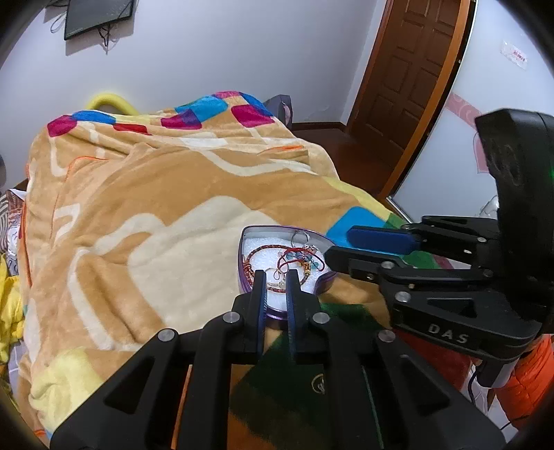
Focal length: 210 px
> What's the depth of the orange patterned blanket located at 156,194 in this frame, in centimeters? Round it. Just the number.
23
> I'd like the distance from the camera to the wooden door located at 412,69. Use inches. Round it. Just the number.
44
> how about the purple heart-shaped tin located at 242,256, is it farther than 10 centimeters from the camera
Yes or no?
yes
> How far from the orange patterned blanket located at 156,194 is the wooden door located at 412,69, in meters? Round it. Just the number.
1.93
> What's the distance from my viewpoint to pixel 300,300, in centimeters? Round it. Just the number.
9
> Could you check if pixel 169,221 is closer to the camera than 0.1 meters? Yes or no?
no
